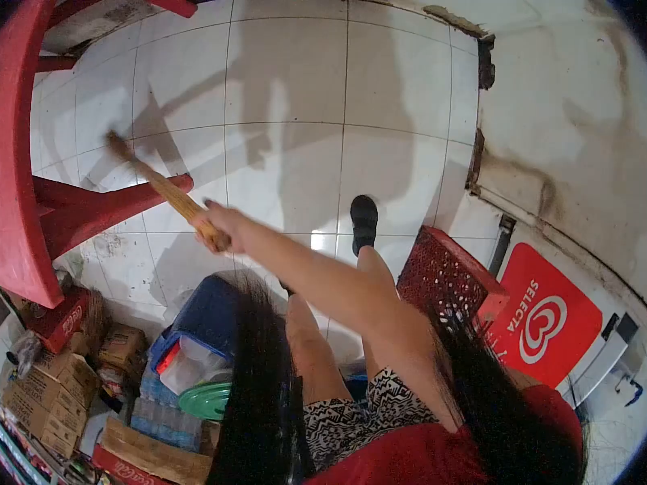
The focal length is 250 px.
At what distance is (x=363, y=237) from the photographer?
0.92 metres

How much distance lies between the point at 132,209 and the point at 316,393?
0.62 m

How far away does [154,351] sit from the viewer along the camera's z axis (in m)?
0.74

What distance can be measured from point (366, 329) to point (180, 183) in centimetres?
81.8

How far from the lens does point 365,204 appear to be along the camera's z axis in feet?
2.91

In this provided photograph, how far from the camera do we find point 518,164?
625 millimetres

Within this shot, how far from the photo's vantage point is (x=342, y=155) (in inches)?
32.01

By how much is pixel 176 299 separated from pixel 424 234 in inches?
44.02

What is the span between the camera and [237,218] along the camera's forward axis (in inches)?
12.14

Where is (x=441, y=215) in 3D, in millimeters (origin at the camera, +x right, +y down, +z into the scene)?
(494, -115, 956)

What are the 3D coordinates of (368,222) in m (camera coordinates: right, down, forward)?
(0.164, -0.072, 0.899)

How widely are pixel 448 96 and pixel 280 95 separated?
616 millimetres

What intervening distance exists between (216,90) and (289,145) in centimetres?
33.4

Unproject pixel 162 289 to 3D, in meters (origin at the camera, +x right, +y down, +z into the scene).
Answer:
(-0.758, 0.223, 0.981)

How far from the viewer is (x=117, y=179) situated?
727 mm

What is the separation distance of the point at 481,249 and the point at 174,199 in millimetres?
1384

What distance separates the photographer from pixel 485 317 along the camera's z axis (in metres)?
0.58

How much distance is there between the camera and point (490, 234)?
3.214ft
